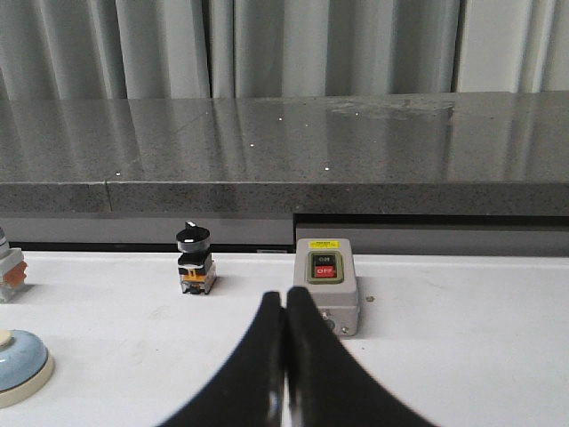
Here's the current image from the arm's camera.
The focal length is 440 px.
Q: Which of the surface at (229,36) and the surface at (253,284) is at the front, depth-wise?
A: surface at (253,284)
Q: Is the separation between the surface at (167,92) and the camera under 190 centimetres? (Y/N)
A: Y.
Q: Report the depth value at the surface at (80,386). Use cm. Leave out the unit.
A: 35.6
Q: Give me the direct distance from the surface at (229,36) to the surface at (80,386). Use cm. Leave out the unit.
A: 89.0
Q: Tell me the distance between the camera and the surface at (278,45). Use cm. Leave out the unit.
A: 110.8
Q: Tell me the distance from the viewpoint to the surface at (121,17). Use cm. Leave out the unit.
A: 106.0
Q: How far away does the surface at (224,93) sit from the point where this was shot, in cm? Leave out the unit.
A: 110.6
